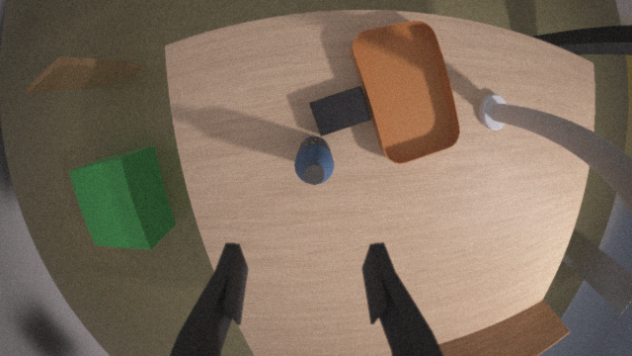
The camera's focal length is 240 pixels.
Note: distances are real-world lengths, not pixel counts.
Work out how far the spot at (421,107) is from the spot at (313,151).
27.8 centimetres

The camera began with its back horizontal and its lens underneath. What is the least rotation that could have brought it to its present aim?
18°

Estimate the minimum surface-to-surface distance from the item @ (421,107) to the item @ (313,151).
10.3 centimetres

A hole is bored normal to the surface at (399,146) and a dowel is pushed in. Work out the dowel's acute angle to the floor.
90°

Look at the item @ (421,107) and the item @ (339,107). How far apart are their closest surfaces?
0.6 centimetres

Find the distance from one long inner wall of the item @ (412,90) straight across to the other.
18.3 centimetres

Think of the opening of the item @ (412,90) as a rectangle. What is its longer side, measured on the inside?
27.8 centimetres

